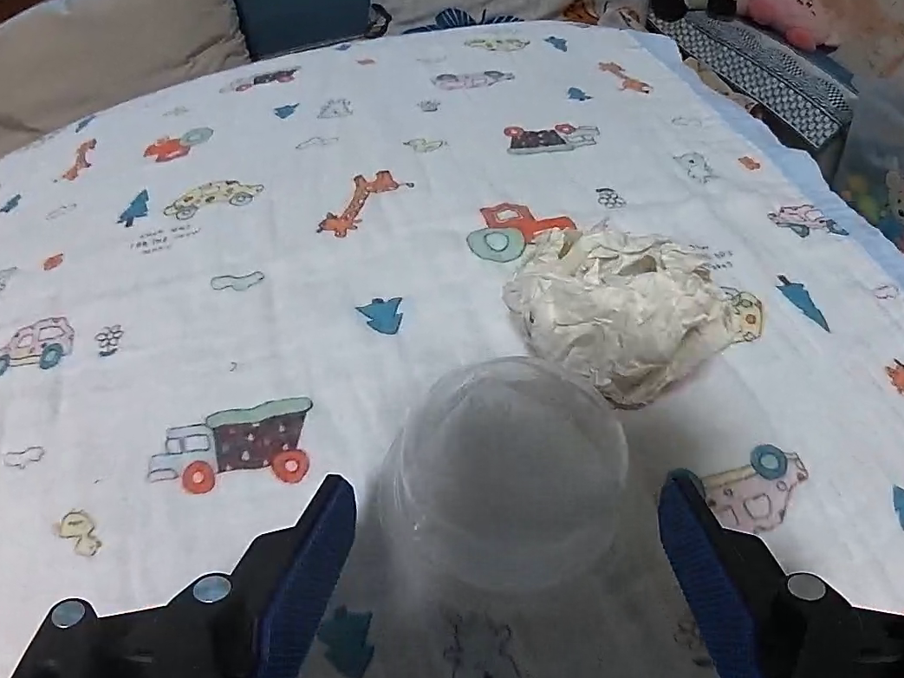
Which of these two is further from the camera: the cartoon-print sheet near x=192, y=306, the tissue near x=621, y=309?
The cartoon-print sheet
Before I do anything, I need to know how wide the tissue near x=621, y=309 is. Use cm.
5.8 centimeters
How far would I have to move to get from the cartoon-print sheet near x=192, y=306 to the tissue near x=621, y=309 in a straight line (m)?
0.154 meters
